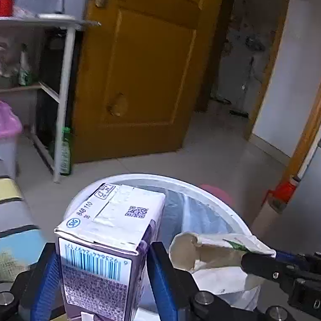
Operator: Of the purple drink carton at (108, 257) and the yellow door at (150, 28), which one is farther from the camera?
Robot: yellow door
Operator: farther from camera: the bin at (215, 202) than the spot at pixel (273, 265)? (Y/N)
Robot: Y
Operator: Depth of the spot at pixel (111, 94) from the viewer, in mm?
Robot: 1233
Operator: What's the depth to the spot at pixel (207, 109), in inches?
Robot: 121.9
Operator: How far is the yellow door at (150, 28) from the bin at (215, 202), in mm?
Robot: 1080
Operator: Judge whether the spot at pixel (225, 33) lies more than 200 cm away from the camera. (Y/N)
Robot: Y
